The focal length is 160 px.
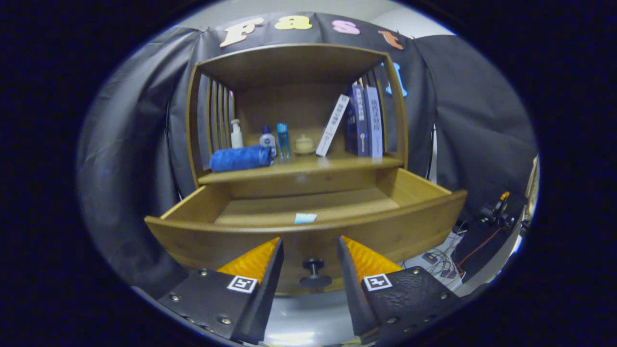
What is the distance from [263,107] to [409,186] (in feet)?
2.09

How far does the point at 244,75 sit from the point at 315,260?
64.1 cm

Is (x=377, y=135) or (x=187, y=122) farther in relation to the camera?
(x=377, y=135)

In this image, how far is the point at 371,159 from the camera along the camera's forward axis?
414 millimetres

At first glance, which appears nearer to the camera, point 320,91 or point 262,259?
point 262,259

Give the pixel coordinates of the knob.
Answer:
(314, 273)

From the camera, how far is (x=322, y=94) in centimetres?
62.0

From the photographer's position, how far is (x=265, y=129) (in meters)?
0.58

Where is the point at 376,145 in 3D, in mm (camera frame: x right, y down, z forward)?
(201, -98, 432)

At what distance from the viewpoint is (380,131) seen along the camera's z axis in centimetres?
42.0

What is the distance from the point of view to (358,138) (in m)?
0.46

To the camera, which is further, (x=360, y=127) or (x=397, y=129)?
(x=360, y=127)

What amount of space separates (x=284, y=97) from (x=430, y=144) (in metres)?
1.04

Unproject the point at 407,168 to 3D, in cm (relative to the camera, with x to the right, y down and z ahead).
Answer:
(25.9, -1.7, 36.0)

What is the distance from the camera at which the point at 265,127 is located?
0.58 metres

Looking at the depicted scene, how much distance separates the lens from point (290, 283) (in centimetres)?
17.9

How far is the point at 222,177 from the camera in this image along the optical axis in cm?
34.4

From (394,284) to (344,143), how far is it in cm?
65.6
